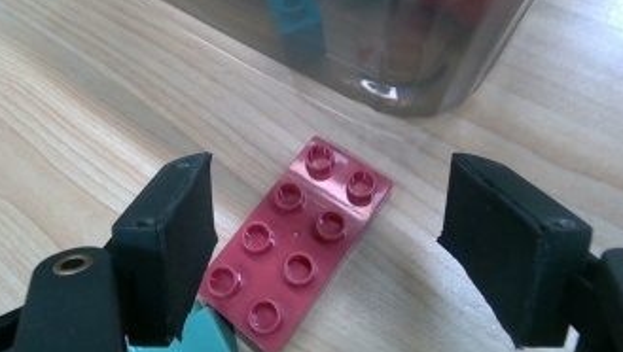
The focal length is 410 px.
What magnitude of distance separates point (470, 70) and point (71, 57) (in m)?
0.166

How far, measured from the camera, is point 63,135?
0.530ft

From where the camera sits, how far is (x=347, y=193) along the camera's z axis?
0.130 m

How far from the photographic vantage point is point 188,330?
0.114 m

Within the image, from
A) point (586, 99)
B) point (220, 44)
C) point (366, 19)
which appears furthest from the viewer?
point (220, 44)

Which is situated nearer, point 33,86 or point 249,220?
point 249,220

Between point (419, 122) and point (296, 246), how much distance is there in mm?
65

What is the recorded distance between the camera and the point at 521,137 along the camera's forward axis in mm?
145

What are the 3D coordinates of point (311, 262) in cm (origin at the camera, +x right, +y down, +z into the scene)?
(0.0, 2.5, 12.1)

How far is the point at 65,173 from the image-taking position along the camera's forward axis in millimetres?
155

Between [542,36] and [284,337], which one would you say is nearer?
[284,337]

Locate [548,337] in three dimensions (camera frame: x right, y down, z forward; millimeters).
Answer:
(41, 28, 75)

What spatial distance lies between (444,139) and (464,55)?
0.126 ft

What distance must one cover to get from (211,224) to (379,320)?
60 millimetres

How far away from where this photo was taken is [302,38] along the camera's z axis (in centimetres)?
14.0

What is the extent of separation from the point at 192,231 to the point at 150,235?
0.017 m

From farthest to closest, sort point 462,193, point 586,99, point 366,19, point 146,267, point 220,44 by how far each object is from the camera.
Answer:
point 220,44, point 586,99, point 366,19, point 462,193, point 146,267

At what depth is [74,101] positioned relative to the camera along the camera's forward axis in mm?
168

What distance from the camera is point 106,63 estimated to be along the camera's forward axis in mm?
174

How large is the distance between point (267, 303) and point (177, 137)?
0.246 feet

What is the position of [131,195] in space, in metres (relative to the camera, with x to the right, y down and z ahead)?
(-0.066, 0.007, 0.148)

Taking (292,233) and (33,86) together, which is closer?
(292,233)

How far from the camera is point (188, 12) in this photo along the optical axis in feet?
0.578
